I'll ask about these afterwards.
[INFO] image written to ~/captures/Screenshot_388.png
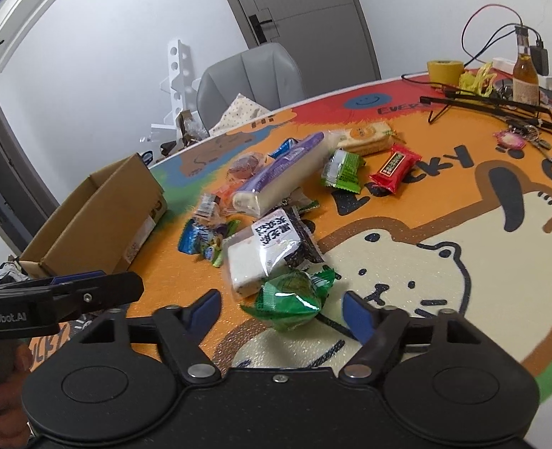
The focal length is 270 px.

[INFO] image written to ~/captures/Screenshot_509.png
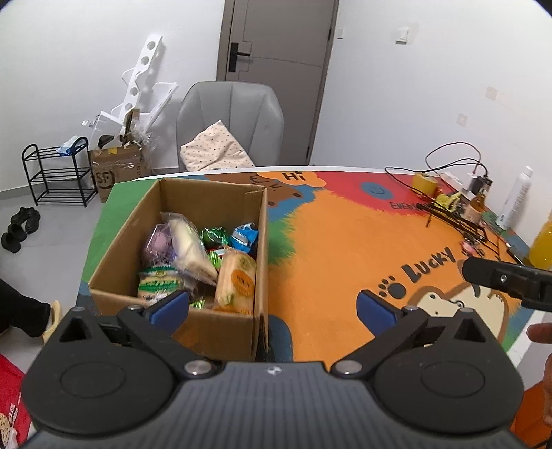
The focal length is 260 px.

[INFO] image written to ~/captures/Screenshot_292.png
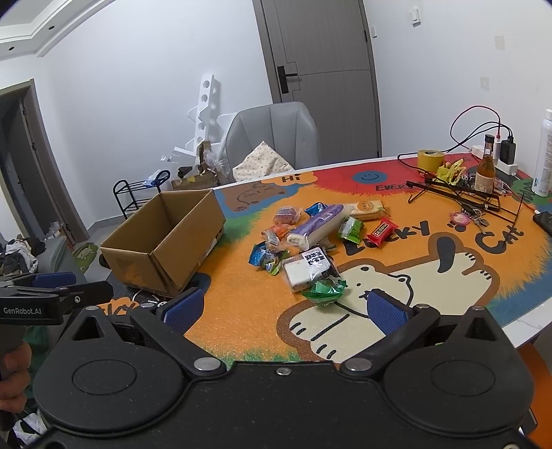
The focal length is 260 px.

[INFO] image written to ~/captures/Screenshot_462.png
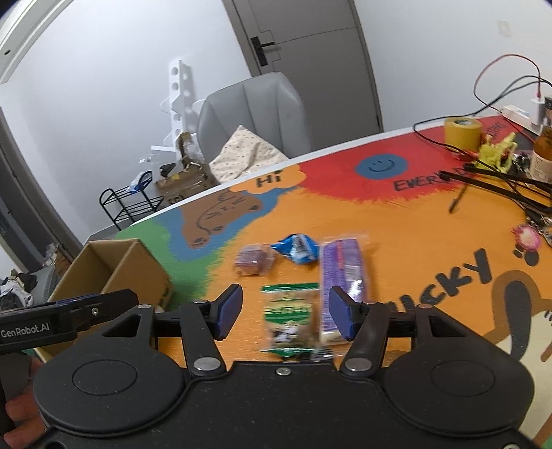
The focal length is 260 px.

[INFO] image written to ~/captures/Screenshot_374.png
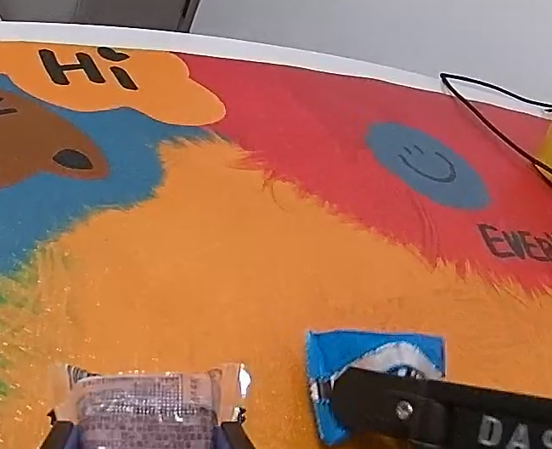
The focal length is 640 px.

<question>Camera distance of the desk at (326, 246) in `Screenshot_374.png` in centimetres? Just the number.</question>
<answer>29.4</answer>
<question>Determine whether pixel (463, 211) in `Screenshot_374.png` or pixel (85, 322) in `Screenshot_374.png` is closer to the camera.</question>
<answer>pixel (85, 322) in `Screenshot_374.png`</answer>
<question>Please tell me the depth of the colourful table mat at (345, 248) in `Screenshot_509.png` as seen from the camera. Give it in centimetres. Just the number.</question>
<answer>42.5</answer>
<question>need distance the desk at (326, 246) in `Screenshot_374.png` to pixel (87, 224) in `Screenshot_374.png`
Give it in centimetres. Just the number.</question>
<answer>11.1</answer>
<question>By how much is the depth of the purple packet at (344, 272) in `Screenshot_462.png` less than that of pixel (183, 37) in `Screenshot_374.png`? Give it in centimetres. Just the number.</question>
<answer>18.1</answer>
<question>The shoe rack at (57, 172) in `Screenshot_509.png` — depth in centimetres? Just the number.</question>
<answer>155.5</answer>
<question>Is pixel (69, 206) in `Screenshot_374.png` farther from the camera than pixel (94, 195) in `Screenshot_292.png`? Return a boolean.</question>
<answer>False</answer>
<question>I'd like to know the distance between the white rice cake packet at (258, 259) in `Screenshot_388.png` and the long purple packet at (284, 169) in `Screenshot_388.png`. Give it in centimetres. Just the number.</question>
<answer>8.6</answer>
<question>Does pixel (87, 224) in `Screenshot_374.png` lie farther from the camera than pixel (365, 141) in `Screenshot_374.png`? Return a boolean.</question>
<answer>False</answer>
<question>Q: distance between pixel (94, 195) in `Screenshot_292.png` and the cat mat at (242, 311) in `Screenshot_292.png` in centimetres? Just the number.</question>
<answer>291.6</answer>
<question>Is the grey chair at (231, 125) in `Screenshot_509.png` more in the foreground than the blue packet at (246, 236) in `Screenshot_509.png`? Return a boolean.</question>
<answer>False</answer>
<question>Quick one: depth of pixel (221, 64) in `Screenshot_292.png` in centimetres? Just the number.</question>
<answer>174.7</answer>
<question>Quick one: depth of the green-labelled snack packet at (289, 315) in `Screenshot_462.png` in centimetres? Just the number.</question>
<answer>23.9</answer>
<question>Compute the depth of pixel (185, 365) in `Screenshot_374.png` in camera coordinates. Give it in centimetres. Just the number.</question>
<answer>20.8</answer>
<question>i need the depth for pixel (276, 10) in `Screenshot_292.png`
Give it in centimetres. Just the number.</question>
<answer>150.6</answer>
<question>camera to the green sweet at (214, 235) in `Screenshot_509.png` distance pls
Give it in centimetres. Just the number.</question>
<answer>34.9</answer>
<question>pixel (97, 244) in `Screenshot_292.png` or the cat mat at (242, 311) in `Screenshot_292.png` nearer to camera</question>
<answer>cat mat at (242, 311) in `Screenshot_292.png`</answer>
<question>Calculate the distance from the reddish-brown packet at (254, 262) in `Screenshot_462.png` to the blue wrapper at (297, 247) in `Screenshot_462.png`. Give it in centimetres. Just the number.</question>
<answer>5.6</answer>
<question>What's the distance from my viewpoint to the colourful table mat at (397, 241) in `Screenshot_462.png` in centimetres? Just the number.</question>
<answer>29.4</answer>
